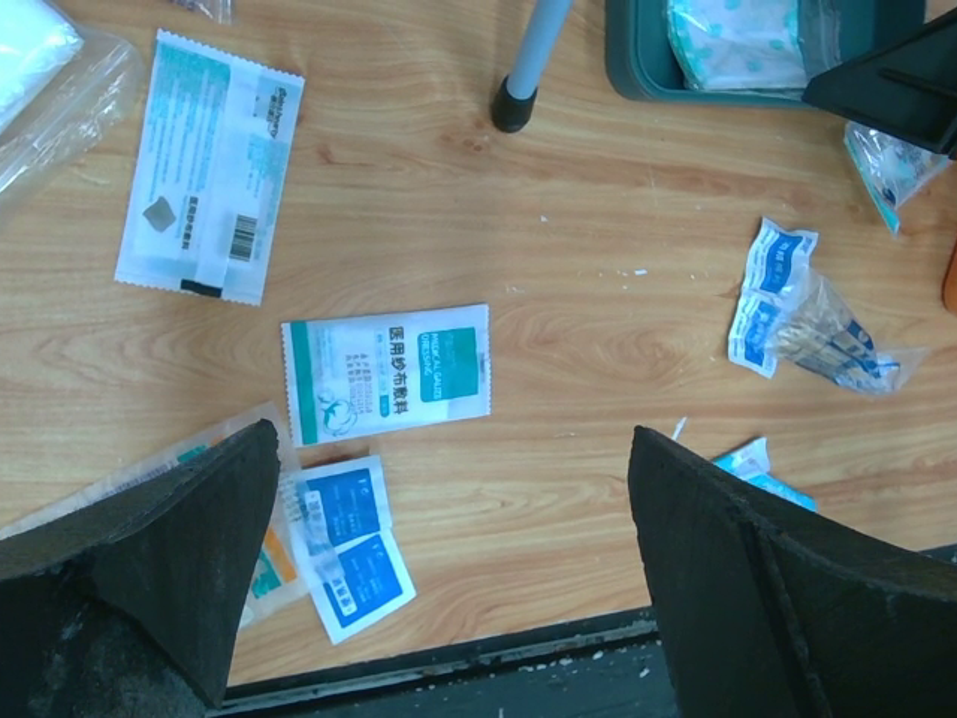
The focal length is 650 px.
Q: left/right distance from the fingertips to the teal tray at (631,71)
A: right 88 mm
B: left 88 mm
A: A: right 88 mm
